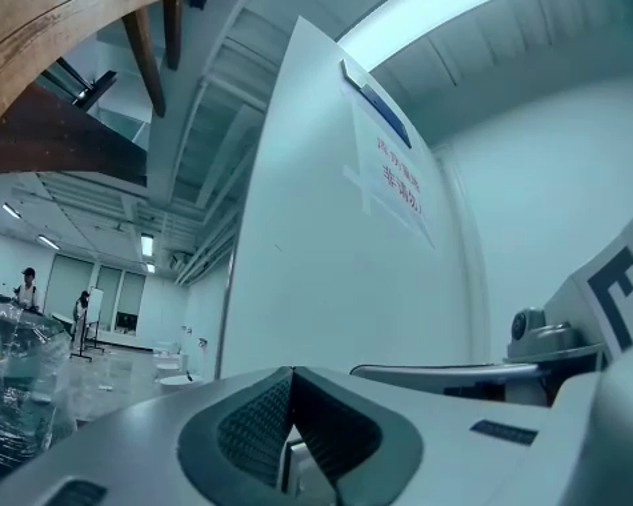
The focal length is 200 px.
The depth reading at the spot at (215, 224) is 232 centimeters.
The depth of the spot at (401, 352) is 26 centimeters.
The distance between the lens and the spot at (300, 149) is 21 centimeters.
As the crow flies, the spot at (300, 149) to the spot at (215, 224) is 247 centimeters.
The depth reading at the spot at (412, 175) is 47 centimeters.
